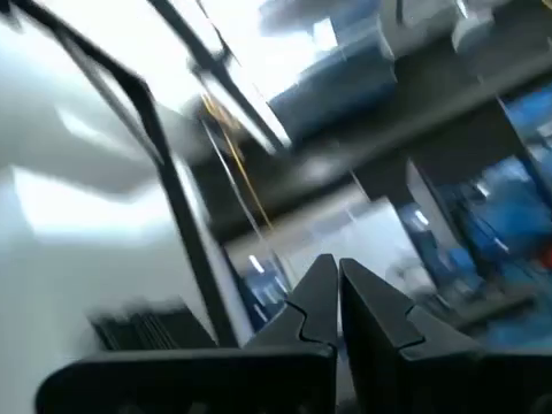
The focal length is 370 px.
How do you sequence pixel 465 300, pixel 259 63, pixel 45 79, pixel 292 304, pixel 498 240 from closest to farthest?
pixel 292 304
pixel 465 300
pixel 45 79
pixel 259 63
pixel 498 240

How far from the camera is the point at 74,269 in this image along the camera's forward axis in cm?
295.3

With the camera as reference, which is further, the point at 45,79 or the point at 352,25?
the point at 352,25

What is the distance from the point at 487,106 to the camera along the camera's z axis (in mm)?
3406

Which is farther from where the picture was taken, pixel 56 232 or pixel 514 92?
pixel 514 92

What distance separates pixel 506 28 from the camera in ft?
11.09

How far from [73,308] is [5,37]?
1.78 m

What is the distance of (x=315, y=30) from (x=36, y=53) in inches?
69.15

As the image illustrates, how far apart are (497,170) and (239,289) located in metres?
2.80

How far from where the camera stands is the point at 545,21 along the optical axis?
327.7 cm

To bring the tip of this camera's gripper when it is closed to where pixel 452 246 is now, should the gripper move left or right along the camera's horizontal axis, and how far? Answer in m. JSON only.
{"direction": "right", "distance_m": 0.623}

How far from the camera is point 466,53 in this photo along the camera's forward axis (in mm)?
3483

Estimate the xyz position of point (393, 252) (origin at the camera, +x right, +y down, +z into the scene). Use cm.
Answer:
(110.4, 42.3, 338.7)

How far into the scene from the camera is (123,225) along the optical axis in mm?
3606

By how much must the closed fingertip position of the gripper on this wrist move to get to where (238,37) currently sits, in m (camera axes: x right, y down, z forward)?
(-0.256, -1.117, 2.325)

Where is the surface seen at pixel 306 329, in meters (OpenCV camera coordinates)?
(0.005, 0.021, 0.064)

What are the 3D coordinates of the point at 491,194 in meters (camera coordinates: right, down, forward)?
(2.017, -0.113, 3.299)

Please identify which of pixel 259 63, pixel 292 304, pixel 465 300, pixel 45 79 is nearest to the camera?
pixel 292 304

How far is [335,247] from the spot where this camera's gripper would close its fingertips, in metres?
3.51

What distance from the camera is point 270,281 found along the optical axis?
3.85 m

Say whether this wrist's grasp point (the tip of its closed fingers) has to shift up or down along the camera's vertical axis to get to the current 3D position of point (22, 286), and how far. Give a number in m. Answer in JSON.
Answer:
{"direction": "down", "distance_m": 0.518}

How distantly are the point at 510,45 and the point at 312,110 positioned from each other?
2.02 meters

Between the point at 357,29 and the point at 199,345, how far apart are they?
2941mm

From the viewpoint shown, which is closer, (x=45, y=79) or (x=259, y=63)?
(x=45, y=79)

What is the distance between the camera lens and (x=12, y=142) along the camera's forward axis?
2.60 m

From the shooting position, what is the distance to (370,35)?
3.06 m

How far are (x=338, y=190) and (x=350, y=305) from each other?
12.191 feet
